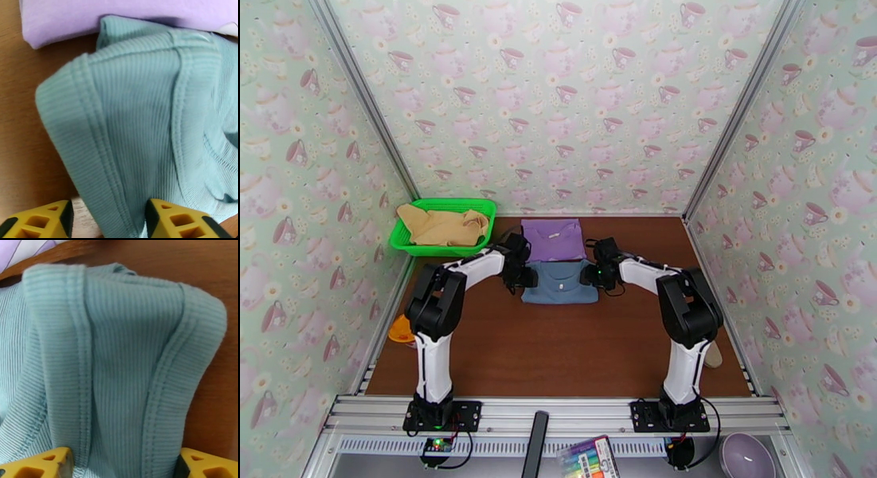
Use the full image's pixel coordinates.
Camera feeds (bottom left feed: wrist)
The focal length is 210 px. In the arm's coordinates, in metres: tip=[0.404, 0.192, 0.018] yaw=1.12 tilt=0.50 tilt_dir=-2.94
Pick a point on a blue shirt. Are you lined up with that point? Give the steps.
Blue shirt: at (109, 373)
Spot straight below the gripper: (131, 451)
Gap right in the picture ≈ -0.003 m
Gap up in the picture ≈ 0.042 m
Picture right, in the arm's axes = (cos(yaw), sin(yaw)) = (cos(1.12), sin(1.12)) = (0.436, 0.900)
Picture up, in the arm's axes = (-sin(yaw), cos(yaw)) = (-0.900, 0.436)
Move = gap right × picture right + gap up × picture up = -0.003 × (0.436, 0.900) + 0.042 × (-0.900, 0.436) = (-0.039, 0.016) m
Target = tip + move = (0.404, 0.192) + (-0.039, 0.016) = (0.365, 0.208) m
Distance to move = √((-0.039)² + 0.016²) = 0.042 m
Lined up (within 0.02 m)? 0.042 ≥ 0.02, so no
